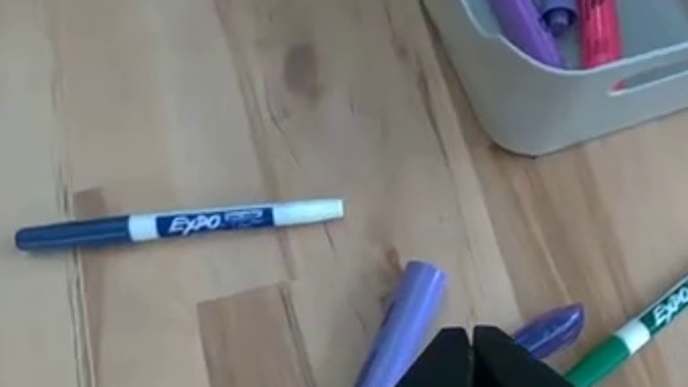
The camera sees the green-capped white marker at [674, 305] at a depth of 26.2 cm.
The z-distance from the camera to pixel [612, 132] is 30.6 cm.
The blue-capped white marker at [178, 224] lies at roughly 29.0 cm from the camera.
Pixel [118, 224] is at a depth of 29.1 cm.
